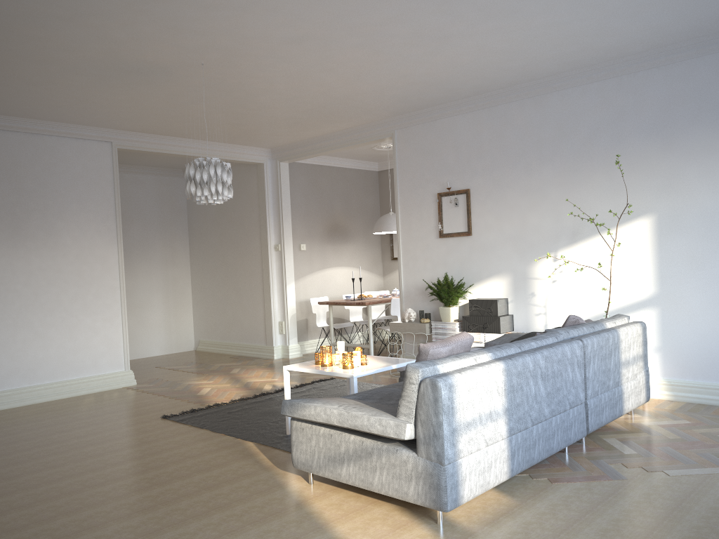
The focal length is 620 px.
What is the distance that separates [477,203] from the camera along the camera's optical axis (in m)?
6.18

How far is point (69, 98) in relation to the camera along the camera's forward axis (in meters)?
5.45

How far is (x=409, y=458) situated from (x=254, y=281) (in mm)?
5947

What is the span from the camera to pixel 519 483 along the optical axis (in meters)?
3.33

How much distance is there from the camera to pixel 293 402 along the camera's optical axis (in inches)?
134

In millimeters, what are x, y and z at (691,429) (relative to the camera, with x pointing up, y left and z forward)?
(-1006, -2226, 4178)

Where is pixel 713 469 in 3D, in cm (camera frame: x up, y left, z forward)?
(-104, -193, 340)

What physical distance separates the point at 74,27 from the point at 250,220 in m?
4.70

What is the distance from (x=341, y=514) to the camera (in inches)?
120

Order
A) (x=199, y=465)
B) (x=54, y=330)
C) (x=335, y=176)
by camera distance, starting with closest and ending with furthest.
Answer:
(x=199, y=465) → (x=54, y=330) → (x=335, y=176)

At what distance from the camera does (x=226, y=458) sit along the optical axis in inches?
159

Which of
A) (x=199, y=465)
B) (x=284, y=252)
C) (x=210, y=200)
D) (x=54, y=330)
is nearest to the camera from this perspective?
(x=199, y=465)

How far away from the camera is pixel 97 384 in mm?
6567

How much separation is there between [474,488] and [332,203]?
6.65m

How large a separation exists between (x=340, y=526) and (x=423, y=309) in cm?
398

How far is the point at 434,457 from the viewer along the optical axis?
279cm

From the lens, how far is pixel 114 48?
4293mm

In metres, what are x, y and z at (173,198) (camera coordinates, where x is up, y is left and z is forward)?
(1.23, 2.84, 9.47)

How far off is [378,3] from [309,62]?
113 cm

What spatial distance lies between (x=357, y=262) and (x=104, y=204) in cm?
394

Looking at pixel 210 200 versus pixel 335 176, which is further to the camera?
pixel 335 176

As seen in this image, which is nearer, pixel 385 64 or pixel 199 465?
pixel 199 465

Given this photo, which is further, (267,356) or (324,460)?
(267,356)
